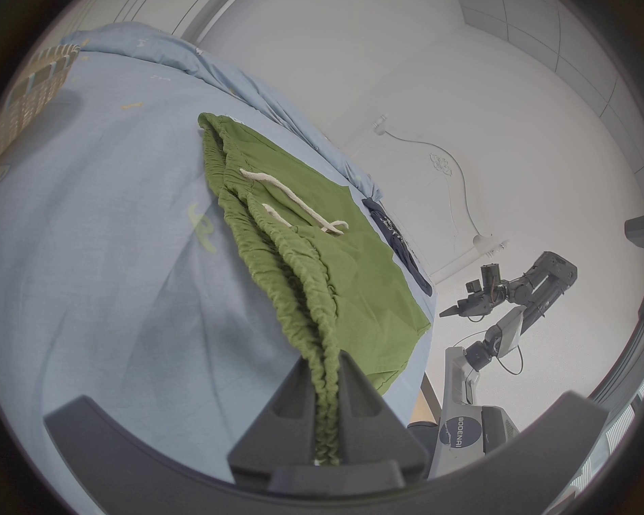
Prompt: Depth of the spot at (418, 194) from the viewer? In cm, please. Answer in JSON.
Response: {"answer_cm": 114.2}

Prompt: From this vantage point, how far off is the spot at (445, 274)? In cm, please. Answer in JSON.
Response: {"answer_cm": 104.0}

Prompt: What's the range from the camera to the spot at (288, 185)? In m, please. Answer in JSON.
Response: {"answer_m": 0.241}

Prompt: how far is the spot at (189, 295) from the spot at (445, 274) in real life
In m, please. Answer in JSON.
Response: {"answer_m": 1.320}

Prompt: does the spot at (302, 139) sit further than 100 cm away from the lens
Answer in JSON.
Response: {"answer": false}

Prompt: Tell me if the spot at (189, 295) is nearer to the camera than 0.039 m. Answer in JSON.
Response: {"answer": false}

